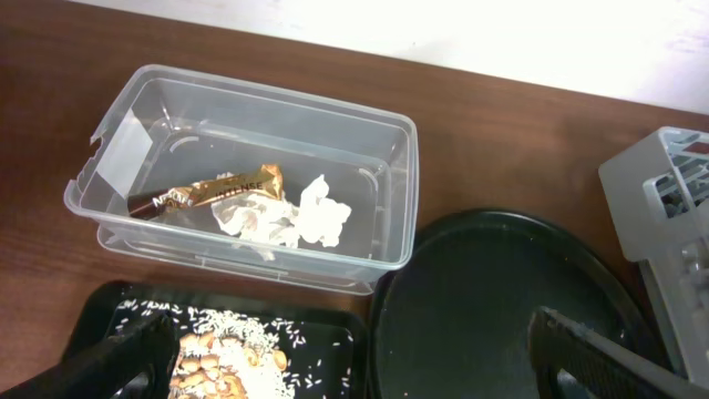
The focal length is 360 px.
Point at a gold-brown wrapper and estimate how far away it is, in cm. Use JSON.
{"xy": [261, 182], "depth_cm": 40.4}
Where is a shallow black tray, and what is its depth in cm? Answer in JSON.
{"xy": [326, 326], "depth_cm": 39.3}
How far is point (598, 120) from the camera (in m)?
0.64
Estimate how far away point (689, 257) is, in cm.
42.7
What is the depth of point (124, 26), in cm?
55.4
